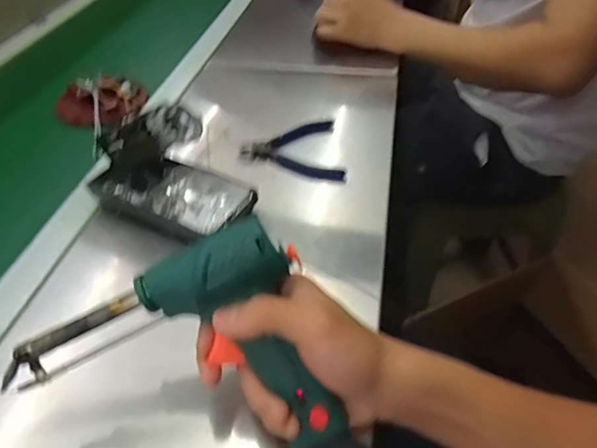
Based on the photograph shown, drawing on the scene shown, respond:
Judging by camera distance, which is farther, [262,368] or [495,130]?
[495,130]

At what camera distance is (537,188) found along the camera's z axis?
0.773 meters

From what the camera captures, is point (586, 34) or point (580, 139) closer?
point (586, 34)

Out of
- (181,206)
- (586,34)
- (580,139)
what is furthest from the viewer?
(580,139)

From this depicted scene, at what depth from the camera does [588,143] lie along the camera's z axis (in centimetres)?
70.7

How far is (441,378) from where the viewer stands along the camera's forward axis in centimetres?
27.6

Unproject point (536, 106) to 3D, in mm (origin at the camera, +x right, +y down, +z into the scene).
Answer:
(377, -186, 696)

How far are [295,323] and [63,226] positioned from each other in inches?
12.11

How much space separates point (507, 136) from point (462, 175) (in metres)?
0.102

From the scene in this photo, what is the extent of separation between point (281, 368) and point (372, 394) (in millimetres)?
58

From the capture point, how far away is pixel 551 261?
2.750 feet

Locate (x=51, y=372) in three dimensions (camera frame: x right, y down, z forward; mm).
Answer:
(-153, 92, 272)

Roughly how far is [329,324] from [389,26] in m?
0.565

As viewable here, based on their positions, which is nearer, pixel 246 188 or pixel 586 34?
pixel 246 188

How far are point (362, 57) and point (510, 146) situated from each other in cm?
29.4

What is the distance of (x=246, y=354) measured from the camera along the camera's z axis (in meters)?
0.269

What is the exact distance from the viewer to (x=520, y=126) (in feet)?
2.382

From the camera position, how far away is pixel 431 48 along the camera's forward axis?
653 millimetres

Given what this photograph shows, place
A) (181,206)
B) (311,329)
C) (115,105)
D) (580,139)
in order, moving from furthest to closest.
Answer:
(580,139) → (115,105) → (181,206) → (311,329)

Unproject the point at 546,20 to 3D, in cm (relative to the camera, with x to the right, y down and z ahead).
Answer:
(31.3, -25.7, 55.4)

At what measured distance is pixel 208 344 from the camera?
0.274 meters

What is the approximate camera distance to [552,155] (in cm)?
72.6

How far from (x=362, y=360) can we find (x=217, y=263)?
0.336 feet
